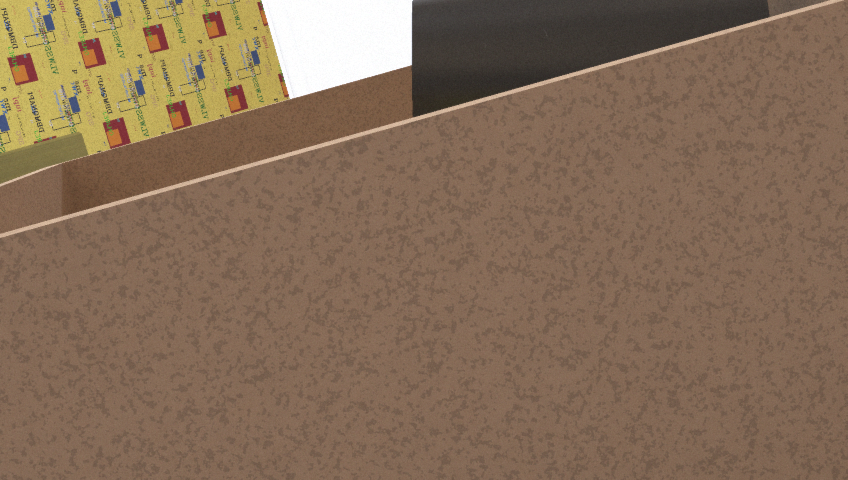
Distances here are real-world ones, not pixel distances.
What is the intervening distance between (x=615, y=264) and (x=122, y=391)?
2.35 inches

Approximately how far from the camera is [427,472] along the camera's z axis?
16.8cm

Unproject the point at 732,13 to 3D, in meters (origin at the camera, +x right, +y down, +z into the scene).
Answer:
(0.085, -0.062, 0.388)

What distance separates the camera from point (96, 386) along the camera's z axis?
0.164 metres

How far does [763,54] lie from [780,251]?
0.023m

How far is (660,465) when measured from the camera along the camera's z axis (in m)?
0.170

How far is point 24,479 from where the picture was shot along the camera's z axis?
0.539 feet

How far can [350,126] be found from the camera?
1.747 feet

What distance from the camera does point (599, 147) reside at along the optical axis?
164 millimetres

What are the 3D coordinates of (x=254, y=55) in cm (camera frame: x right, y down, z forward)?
(-54.7, -59.6, 454.3)

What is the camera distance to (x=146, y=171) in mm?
529

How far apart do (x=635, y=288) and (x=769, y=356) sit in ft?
0.061

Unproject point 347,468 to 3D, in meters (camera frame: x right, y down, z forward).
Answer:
(-0.009, 0.027, 0.167)

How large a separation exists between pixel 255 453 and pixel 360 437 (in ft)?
0.041

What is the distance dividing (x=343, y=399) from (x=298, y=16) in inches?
83.40

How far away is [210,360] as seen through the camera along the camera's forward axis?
16.4 centimetres

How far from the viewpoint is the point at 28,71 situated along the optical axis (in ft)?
12.875
